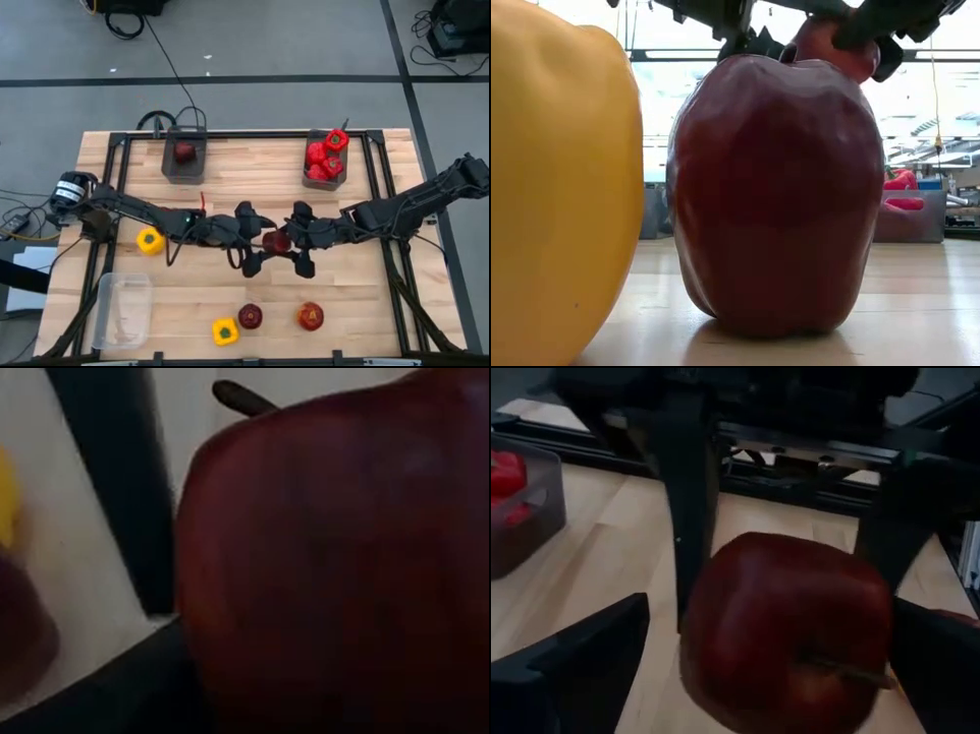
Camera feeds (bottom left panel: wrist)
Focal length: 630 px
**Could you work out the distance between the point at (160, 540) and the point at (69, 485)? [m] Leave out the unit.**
0.292

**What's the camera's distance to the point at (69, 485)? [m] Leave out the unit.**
0.363

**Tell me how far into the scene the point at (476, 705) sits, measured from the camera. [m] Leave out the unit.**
0.071

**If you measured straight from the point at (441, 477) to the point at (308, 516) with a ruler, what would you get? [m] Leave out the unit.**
0.016

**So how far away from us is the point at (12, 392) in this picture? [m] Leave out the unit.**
0.409

